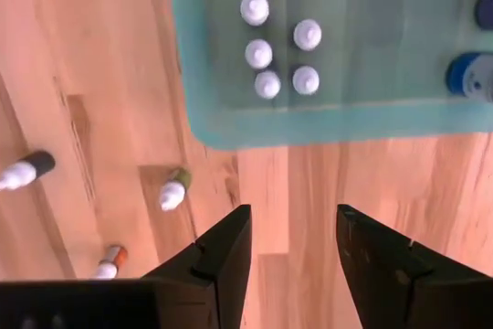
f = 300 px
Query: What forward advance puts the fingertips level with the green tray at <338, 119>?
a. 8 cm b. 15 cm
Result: b
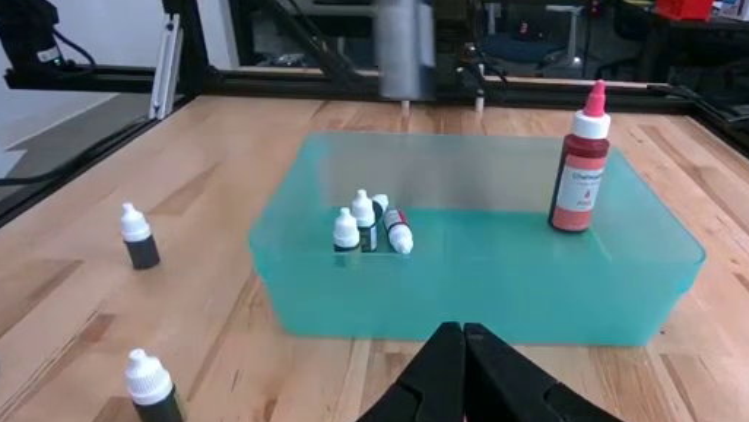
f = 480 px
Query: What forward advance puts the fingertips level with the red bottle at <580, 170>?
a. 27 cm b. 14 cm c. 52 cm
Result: a
